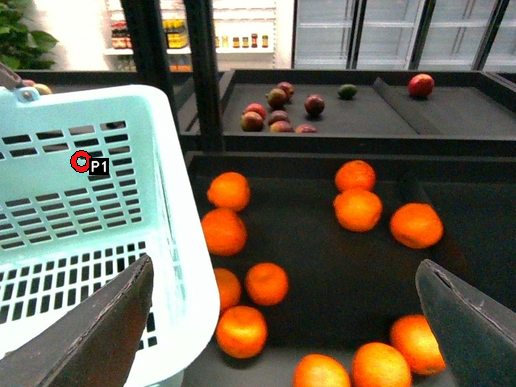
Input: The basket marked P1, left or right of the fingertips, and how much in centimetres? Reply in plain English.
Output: Roughly 19.8 centimeters left for the basket marked P1.
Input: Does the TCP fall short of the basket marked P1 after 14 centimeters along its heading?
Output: yes
